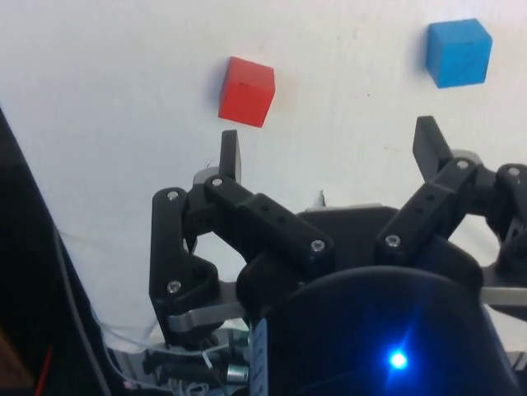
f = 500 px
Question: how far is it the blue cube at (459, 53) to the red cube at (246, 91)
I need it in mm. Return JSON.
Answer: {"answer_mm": 215}

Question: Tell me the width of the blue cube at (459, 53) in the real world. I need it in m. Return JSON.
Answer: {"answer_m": 0.077}

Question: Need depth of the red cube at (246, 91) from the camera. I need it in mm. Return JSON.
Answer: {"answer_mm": 520}

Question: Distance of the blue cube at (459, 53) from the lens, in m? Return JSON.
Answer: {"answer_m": 0.500}

